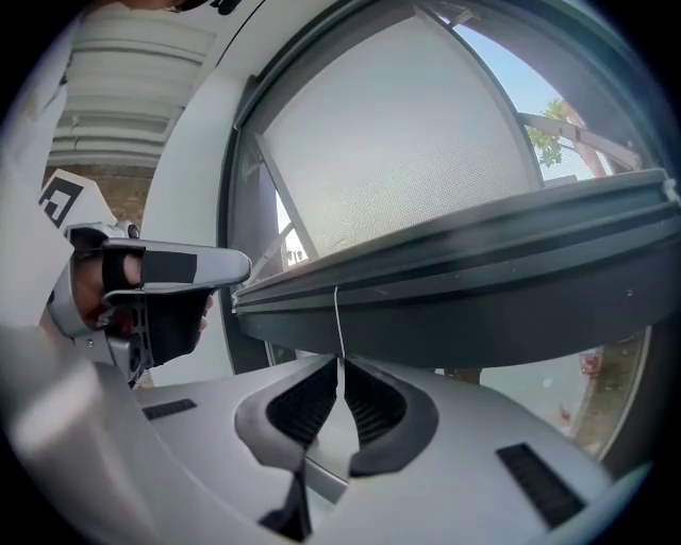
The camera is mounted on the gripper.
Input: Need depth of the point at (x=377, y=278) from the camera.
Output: 14.4 centimetres.
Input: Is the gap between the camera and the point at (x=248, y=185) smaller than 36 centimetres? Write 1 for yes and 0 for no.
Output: 0
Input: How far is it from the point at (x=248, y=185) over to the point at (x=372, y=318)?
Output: 63.8 centimetres.
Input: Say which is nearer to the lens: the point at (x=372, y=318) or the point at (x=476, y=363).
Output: The point at (x=476, y=363).
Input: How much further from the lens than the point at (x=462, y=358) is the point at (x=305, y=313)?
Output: 12.0 centimetres.
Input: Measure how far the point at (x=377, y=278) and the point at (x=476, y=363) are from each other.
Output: 11.7 centimetres.
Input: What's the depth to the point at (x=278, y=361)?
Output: 48.9 centimetres.
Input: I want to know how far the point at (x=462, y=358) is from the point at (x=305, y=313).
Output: 19.6 centimetres.
